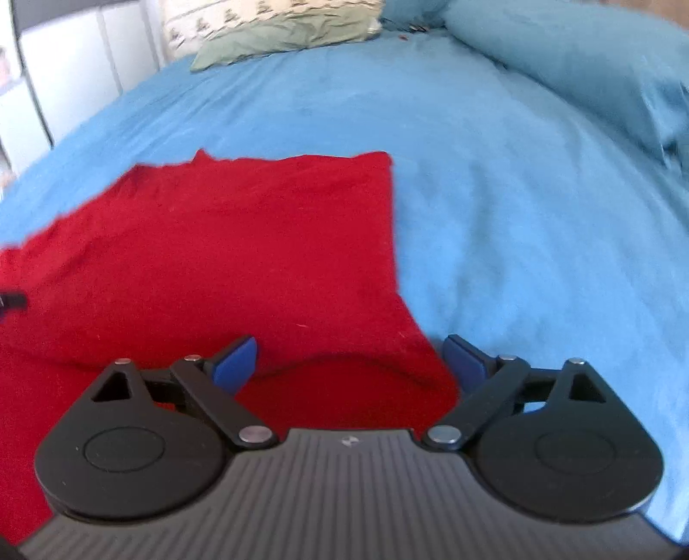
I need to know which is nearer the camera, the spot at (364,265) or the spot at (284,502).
the spot at (284,502)

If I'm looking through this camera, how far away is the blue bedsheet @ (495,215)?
19.3 cm

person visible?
nope

